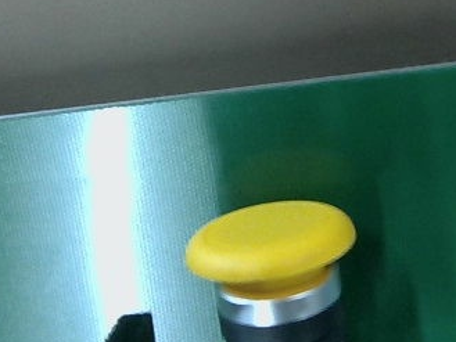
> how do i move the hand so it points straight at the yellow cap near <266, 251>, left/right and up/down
Left by 19 millimeters and up by 25 millimeters.
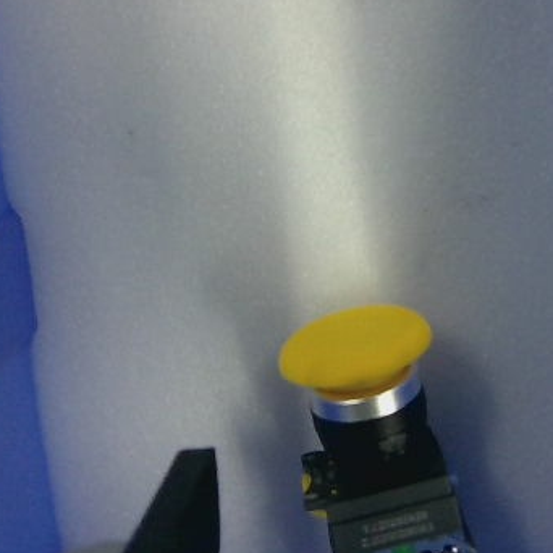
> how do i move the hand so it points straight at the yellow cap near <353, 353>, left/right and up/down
Left by 16 millimeters and up by 18 millimeters.
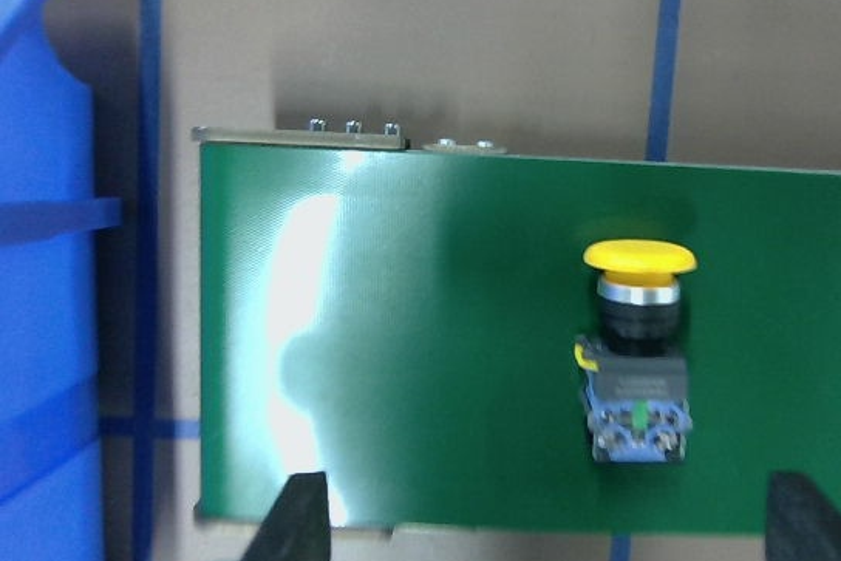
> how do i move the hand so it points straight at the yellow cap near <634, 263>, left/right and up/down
Right by 39 millimeters and up by 33 millimeters.
